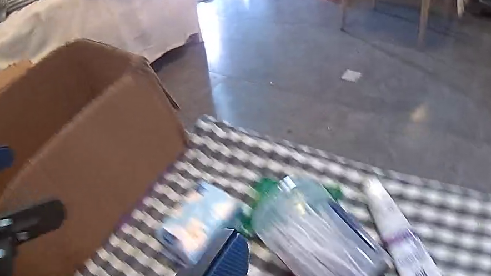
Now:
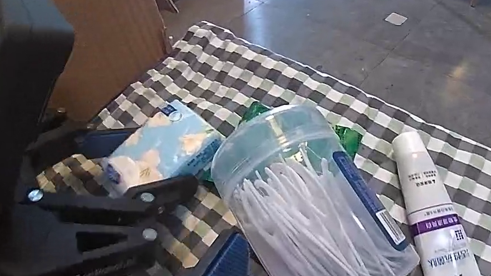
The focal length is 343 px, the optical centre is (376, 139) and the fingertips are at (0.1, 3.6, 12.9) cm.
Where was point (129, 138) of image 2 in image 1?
[172, 211]
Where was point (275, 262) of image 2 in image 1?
[304, 274]
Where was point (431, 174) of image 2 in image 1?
[392, 208]
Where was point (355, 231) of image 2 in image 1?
[351, 249]
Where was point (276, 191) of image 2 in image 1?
[297, 231]
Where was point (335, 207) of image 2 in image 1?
[337, 236]
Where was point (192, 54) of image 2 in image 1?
[205, 145]
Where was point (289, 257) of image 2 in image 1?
[312, 269]
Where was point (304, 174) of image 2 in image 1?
[312, 219]
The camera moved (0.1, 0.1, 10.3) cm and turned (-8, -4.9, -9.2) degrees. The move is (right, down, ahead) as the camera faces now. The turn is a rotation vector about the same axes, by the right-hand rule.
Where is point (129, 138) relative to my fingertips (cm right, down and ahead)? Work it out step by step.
Match in image 1: (172, 211)
Lens distortion: too large to triangulate
Estimated depth ≈ 18.1 cm
Right of the camera ≈ -16.1 cm
Down from the camera ≈ -0.1 cm
From the fingertips = (right, down, depth) - fingertips = (-16.1, -0.1, 18.1) - (0.1, 3.6, 12.9) = (-16.2, -3.7, 5.2) cm
Between the fingers? no
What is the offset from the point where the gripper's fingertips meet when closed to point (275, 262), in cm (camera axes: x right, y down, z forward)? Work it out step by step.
Match in image 1: (304, 274)
Lens distortion: significant, but it mostly cancels in the depth
With the camera's turn undone = (304, 274) rotated by (8, 4.9, 9.2) degrees = (321, 210)
Disparity in y = 210 - 262 = -52 px
Pixels from centre = 210 - 139 = 71 px
Depth = (focal length × move down - pixels from centre × move ahead) / disparity = (343 × 0.1 - 71 × 10.3) / (-52) = (34.3 - 731.3) / (-52) = -697 / (-52) = 13.4 cm
Right of the camera ≈ -4.2 cm
Down from the camera ≈ 5.2 cm
From the fingertips = (right, down, depth) - fingertips = (-4.2, 5.2, 13.4) - (0.1, 3.6, 12.9) = (-4.3, 1.6, 0.5) cm
Between the fingers? maybe
